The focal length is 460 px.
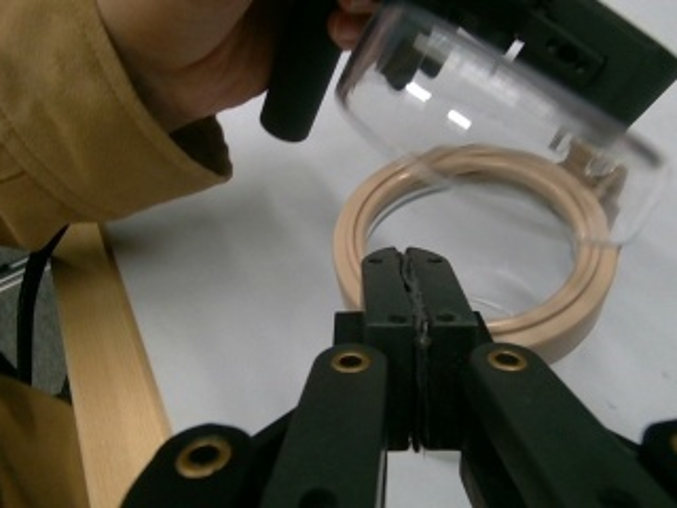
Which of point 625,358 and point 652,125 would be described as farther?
point 652,125

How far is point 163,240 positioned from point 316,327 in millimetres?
121

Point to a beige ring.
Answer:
(593,286)

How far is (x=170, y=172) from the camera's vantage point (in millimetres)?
210

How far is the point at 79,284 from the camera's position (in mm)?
286

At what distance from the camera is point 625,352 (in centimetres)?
19.2

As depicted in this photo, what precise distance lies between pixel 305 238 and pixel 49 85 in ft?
0.453

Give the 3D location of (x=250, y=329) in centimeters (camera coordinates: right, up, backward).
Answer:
(-4.4, -3.8, -23.5)

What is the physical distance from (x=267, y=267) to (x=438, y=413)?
0.194 m

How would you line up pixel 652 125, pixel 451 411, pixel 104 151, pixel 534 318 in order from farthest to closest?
pixel 652 125 → pixel 104 151 → pixel 534 318 → pixel 451 411

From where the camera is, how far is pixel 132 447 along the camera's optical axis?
0.216 metres

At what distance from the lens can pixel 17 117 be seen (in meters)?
0.193

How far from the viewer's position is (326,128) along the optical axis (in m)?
0.334

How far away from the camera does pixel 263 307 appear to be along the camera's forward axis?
0.793 feet

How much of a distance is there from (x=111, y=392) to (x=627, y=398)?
23.8 centimetres

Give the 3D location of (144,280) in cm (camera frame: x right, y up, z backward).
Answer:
(-11.0, -1.5, -26.9)

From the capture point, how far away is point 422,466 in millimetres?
179
